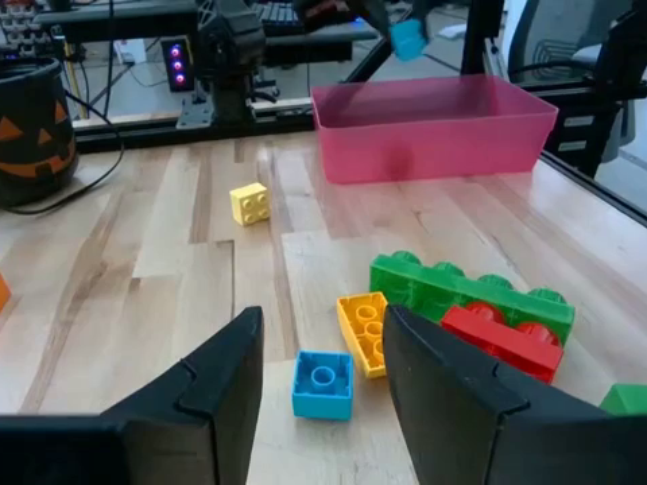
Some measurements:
Question: Work out how far the orange brick at (364,330) is from the camera's viewpoint. Give it in cm. Number only.
Answer: 27.0

Question: Work out how far the surface at (58,371) is from the camera's viewpoint. Give it in cm. Number only.
Answer: 26.8

Question: Work out how far the small blue brick at (322,384) is from the camera's viewpoint. Give it in cm. Number only.
Answer: 23.2

